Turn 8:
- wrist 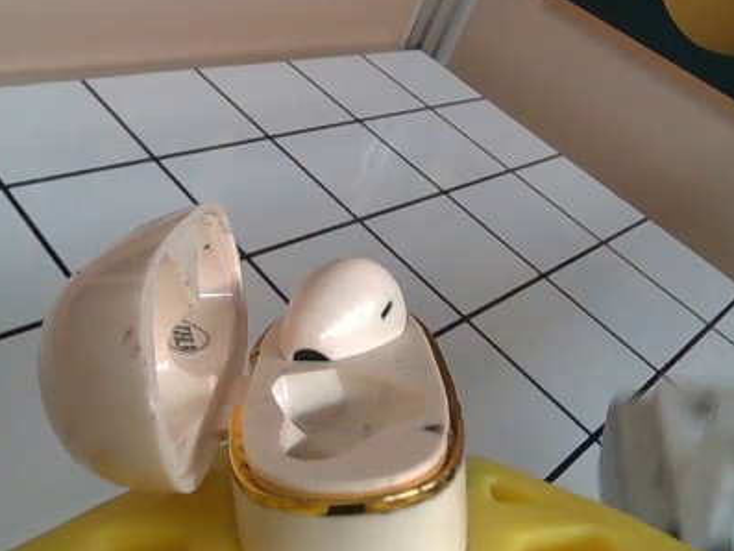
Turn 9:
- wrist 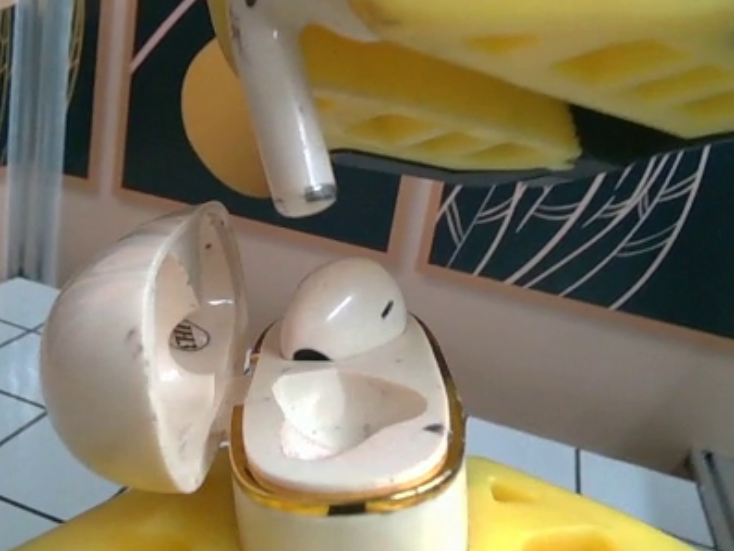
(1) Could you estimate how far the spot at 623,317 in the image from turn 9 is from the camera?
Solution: 69.0 cm
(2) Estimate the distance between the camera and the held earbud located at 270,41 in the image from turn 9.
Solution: 6.7 cm
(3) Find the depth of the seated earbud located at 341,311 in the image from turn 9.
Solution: 8.2 cm
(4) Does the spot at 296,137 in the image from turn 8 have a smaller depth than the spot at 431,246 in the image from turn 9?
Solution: yes
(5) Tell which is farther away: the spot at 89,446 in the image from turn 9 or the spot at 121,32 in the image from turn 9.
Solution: the spot at 121,32 in the image from turn 9
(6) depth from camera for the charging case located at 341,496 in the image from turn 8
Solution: 6.1 cm
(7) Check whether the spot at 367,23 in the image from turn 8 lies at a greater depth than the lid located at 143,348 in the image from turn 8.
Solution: yes
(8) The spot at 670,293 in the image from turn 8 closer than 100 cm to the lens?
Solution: yes
